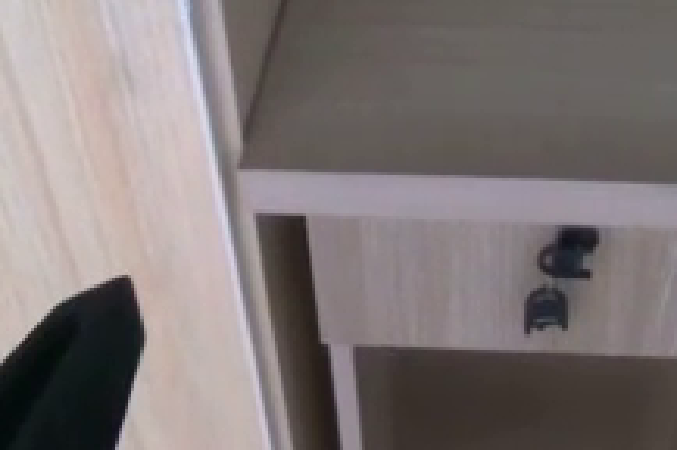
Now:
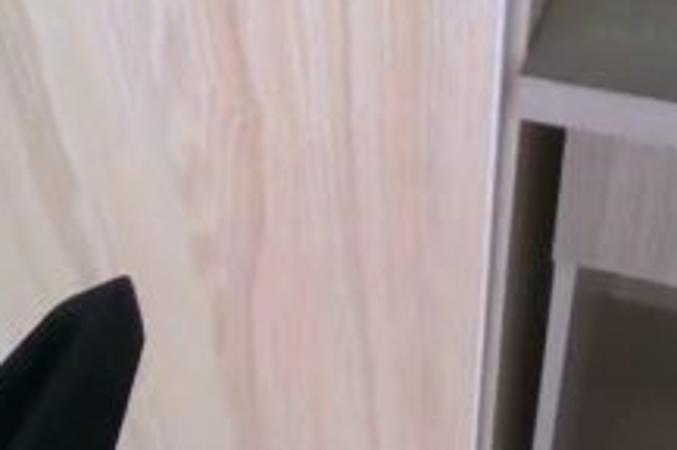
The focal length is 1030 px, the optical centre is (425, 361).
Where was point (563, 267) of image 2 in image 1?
[336, 348]
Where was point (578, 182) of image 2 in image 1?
[330, 266]
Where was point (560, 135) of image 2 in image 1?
[299, 223]
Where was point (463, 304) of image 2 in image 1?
[239, 404]
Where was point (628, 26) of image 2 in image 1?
[351, 91]
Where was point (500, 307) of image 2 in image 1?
[280, 398]
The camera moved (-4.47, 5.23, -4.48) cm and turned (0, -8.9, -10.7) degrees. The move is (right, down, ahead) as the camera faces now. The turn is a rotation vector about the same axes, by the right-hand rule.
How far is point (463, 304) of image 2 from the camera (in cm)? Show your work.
In image 1: (239, 404)
Lens distortion: small
Corrected for the turn = (239, 404) rotated by (0, 8.9, 10.7) degrees = (395, 383)
Parallax in y = 383 − 304 = 79 px
Pixels from centre = 383 − 361 = 22 px
Depth = (focal length × move down − pixels from centre × move ahead) / parallax = (1030 × 5.23 − 22 × (-4.48)) / 79 = (5386.9 − (-98.56)) / 79 = 5485.46 / 79 = 69.4 cm
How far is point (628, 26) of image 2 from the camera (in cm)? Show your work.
In image 1: (351, 91)
Lens distortion: small
Corrected for the turn = (351, 91) rotated by (0, 8.9, 10.7) degrees = (562, 96)
Parallax in y = 96 − 26 = 70 px
Pixels from centre = 96 − 361 = -265 px
Depth = (focal length × move down − pixels from centre × move ahead) / parallax = (1030 × 5.23 − (-265) × (-4.48)) / 70 = (5386.9 − 1187.2) / 70 = 4199.7 / 70 = 60.0 cm
